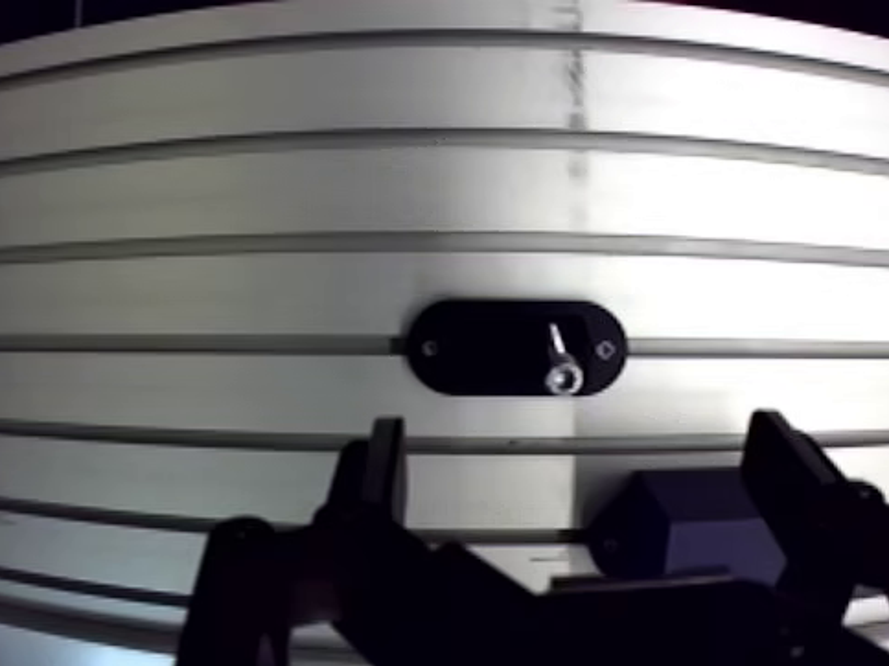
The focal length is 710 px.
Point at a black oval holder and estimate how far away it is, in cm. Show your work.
Location: (479, 346)
Opposite edges: (398, 348), (628, 348)
Apparent span = 628 - 398 = 230 px
Physical span ≈ 10.9 cm
Distance from the camera = focal length · physical span / apparent span = 710 · 10.9 / 230 = 33.6 cm
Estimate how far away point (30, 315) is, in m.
0.343
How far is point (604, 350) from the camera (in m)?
0.330
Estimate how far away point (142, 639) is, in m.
0.367
